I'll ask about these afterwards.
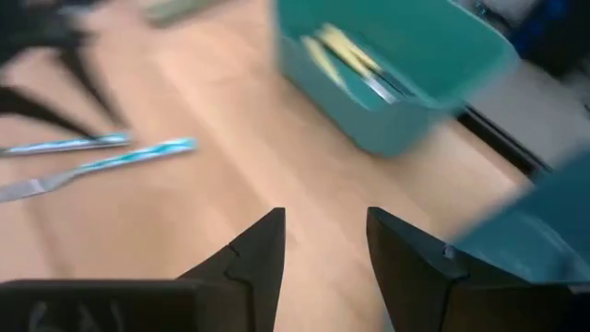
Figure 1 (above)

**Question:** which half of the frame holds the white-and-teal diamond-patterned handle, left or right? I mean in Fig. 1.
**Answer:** left

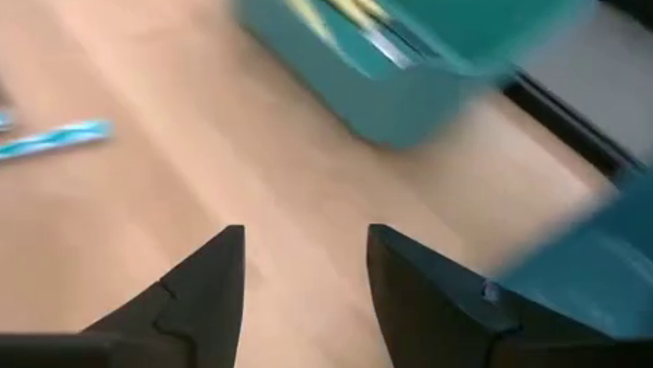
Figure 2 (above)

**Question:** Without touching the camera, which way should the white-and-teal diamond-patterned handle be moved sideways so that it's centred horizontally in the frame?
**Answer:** right

